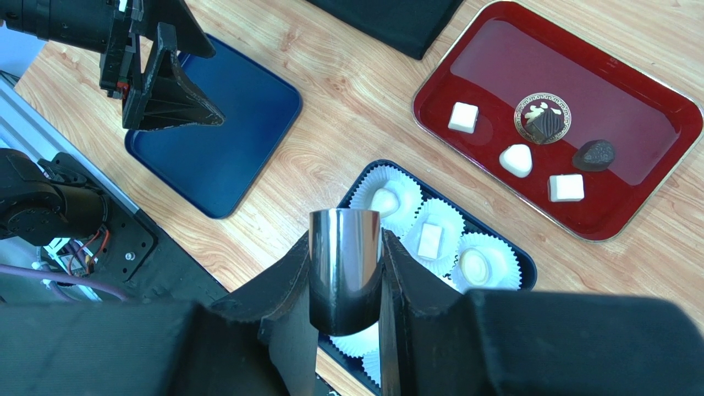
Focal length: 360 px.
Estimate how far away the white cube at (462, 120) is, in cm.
37.3
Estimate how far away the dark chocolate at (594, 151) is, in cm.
34.8
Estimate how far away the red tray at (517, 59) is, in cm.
34.8
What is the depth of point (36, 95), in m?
0.507
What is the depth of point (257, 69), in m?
0.441
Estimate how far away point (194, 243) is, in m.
0.433
